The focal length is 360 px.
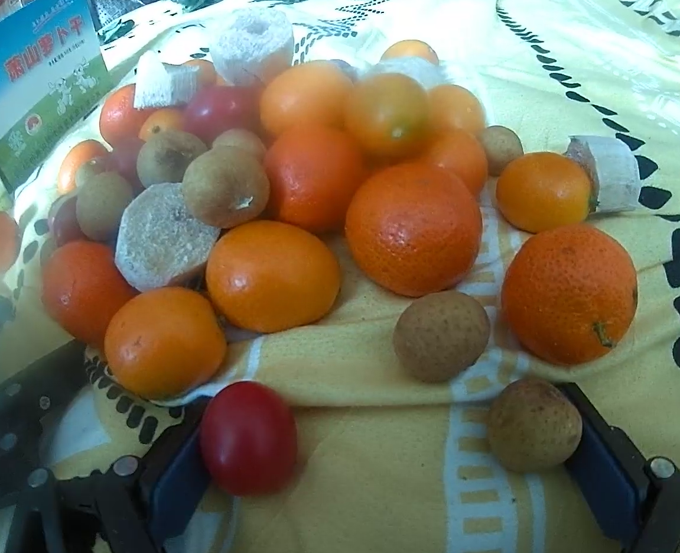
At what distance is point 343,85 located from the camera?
0.122 meters

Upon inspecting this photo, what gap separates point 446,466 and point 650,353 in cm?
7.7

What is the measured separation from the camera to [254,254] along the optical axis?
0.324ft

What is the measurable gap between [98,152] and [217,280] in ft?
0.489

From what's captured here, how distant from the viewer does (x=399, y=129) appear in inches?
4.31

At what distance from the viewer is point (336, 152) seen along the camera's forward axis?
10.9 centimetres

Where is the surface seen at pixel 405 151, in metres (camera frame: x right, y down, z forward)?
(0.021, -0.042, 0.114)

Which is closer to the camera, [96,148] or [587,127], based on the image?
[587,127]

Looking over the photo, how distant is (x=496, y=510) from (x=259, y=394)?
66mm

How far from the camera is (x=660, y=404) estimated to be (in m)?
0.073

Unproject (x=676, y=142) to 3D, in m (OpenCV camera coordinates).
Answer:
(0.188, -0.082, 0.129)

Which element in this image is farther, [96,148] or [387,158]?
[96,148]

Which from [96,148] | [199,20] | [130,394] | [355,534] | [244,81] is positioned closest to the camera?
[355,534]

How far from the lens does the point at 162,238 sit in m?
0.100

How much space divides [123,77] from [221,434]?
1.373ft

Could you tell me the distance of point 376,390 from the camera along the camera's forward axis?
0.091 meters

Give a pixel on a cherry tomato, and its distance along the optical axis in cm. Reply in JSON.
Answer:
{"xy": [249, 438], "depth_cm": 7.8}

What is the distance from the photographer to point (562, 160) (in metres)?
0.108
